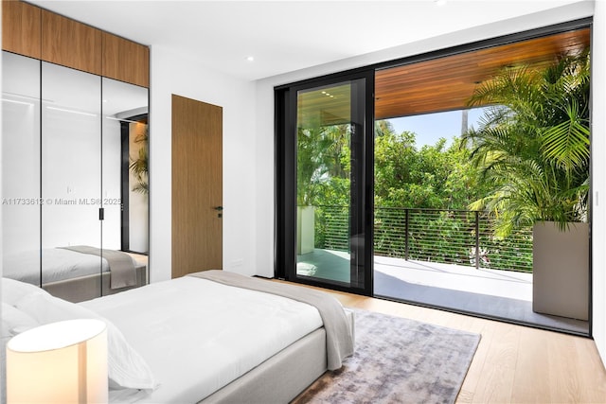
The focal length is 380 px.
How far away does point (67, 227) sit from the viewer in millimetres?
3115

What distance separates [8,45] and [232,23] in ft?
5.50

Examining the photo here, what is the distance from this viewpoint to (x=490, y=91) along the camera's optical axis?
3859 millimetres

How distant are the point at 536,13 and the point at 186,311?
3516 millimetres

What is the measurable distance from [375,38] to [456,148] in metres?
3.83

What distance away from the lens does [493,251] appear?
5887mm

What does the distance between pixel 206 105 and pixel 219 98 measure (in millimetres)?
226

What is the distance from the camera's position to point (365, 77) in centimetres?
412

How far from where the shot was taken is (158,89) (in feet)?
12.5

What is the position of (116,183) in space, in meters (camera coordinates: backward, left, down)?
(-3.48, 1.72, -0.17)

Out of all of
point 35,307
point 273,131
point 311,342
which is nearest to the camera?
point 35,307

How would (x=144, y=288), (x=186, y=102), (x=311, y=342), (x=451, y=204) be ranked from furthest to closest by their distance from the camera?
(x=451, y=204)
(x=186, y=102)
(x=144, y=288)
(x=311, y=342)

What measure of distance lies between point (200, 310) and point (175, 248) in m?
1.90

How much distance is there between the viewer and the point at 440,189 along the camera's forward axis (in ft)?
22.5

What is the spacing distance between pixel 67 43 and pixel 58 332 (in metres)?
2.85

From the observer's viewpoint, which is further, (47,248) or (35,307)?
(47,248)

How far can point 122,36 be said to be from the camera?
3488 millimetres

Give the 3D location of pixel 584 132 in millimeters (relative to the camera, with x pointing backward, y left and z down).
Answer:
(-3164, -2358, -579)

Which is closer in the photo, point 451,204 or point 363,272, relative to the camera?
point 363,272

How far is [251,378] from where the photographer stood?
5.72 ft

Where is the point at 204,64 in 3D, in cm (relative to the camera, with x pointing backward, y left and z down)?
(-425, 110, -155)

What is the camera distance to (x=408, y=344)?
278 cm

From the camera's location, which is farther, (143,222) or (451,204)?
(451,204)
